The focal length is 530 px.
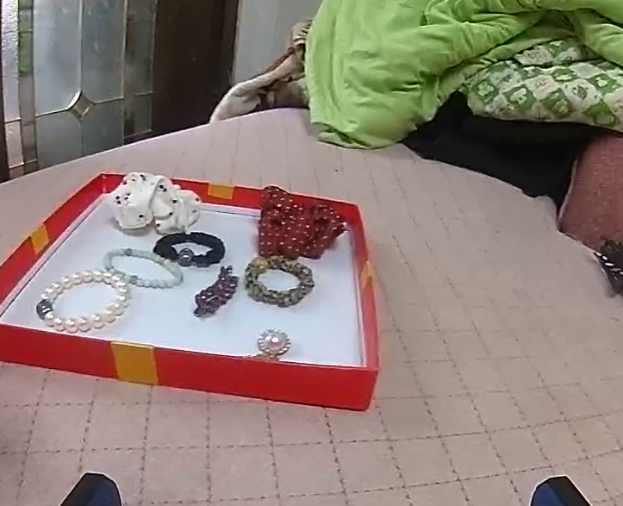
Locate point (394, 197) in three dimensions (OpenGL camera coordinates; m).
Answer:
(0.099, 0.068, -0.635)

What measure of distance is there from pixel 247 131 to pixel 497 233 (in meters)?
0.40

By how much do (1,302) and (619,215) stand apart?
70.9cm

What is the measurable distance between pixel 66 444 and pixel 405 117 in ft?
2.15

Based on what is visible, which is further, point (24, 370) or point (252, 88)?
point (252, 88)

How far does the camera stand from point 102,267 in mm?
397

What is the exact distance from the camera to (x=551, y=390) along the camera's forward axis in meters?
0.35

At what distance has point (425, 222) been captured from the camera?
58.3cm

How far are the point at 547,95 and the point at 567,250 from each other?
0.23 m

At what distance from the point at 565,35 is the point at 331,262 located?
57.7 cm

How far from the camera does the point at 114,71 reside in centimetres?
102.5

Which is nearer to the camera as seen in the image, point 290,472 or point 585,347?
point 290,472

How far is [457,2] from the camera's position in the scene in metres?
0.73

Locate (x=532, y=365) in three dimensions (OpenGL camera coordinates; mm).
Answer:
(170, -82, -374)

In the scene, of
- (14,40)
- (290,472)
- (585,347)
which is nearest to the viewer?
(290,472)

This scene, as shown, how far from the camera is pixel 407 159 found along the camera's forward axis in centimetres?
74.9

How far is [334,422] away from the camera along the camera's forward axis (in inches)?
11.48

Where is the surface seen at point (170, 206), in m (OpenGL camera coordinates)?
(-0.121, 0.042, -0.446)

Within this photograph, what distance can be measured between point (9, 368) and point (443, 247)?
0.41m

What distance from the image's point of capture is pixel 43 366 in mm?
293

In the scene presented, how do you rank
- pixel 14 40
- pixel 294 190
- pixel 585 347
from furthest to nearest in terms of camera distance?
1. pixel 14 40
2. pixel 294 190
3. pixel 585 347

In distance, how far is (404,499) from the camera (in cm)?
24.9

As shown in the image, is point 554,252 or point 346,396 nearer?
point 346,396
